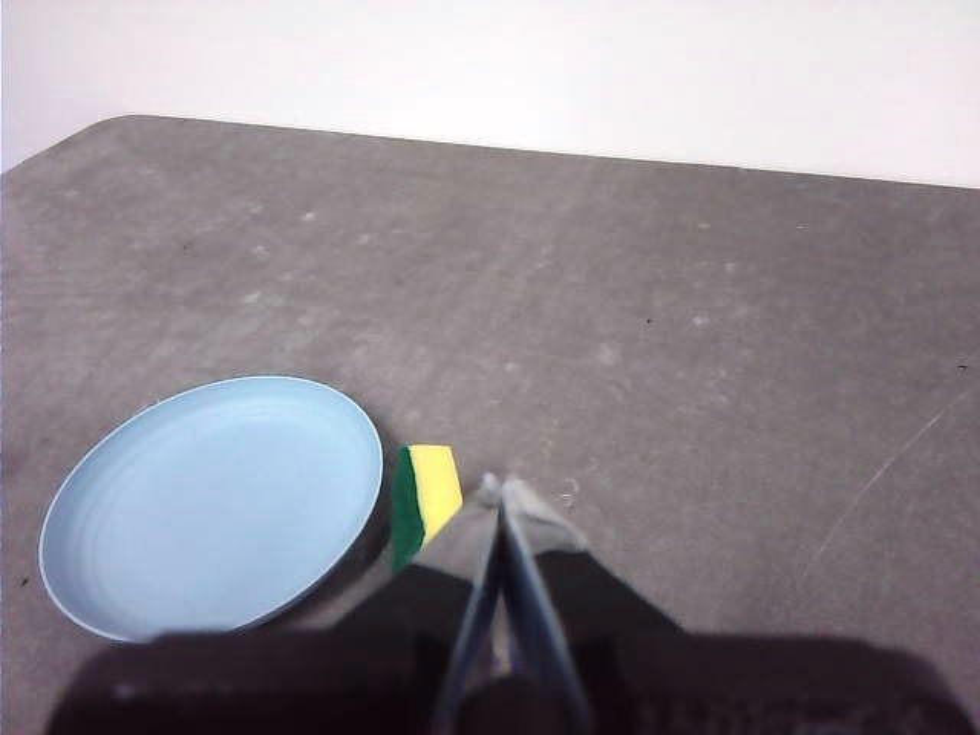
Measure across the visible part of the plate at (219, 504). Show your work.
Physical size ≈ 20.2 cm
Edge pixels: (40, 544), (380, 472)
Size in pixels = √((380 − 40)² + (544 − 472)²) = 348 px
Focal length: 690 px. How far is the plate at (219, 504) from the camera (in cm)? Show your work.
Distance = focal length × physical size ÷ size in pixels = 690 × 20.2 ÷ 348 = 40.1 cm
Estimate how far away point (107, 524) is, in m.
0.43
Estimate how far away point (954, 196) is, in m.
0.68
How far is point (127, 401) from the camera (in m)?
0.52
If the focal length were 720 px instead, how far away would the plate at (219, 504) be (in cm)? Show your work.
Distance = focal length × physical size ÷ size in pixels = 720 × 20.2 ÷ 348 = 41.8 cm
